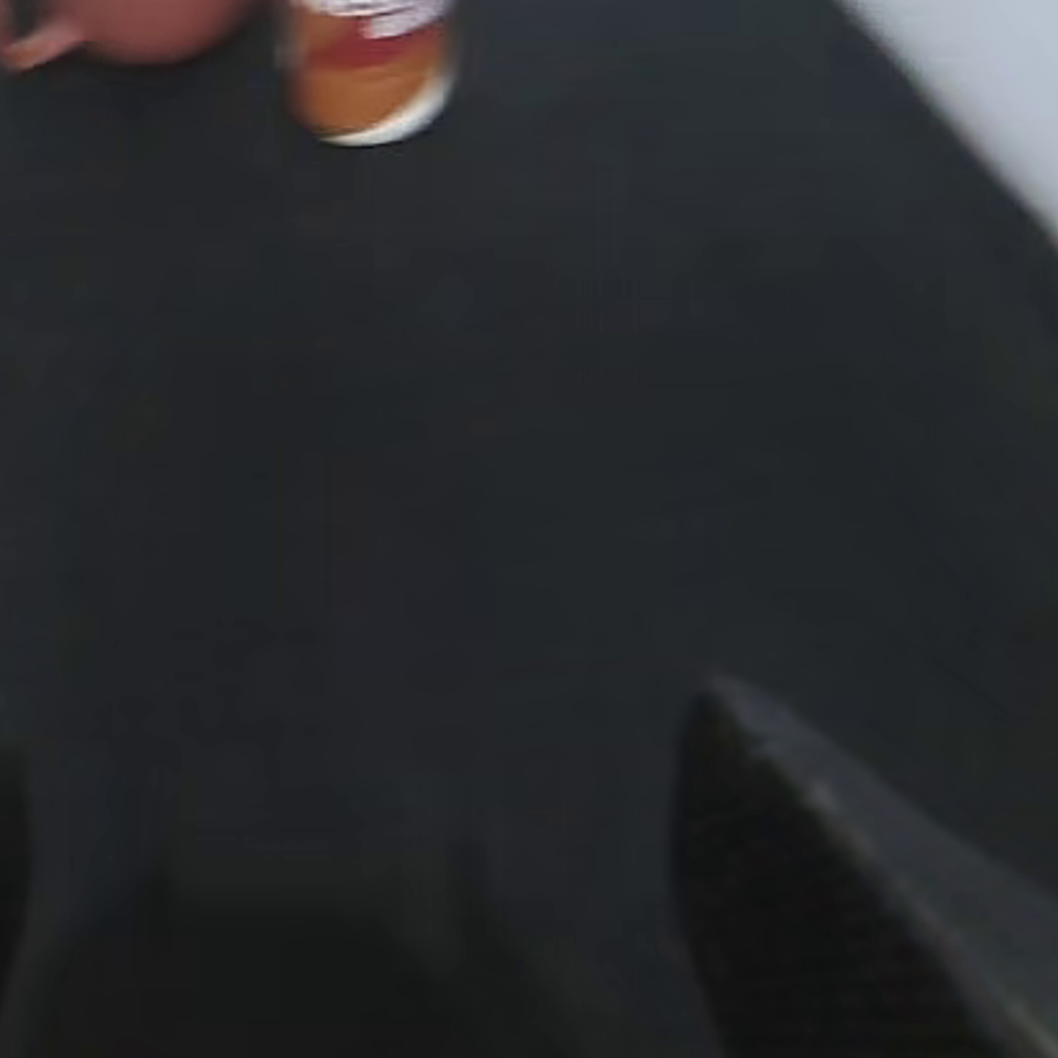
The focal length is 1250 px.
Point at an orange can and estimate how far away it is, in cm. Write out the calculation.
Pixel: (370, 42)
Opposite edges: (283, 49), (449, 49)
Size in pixels = 449 - 283 = 166 px
Actual size ≈ 5.5 cm
Depth = focal length · actual size / size in pixels = 1250 · 5.5 / 166 = 41.4 cm
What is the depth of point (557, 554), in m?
0.33
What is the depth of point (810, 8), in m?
0.45
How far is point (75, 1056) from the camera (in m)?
0.26
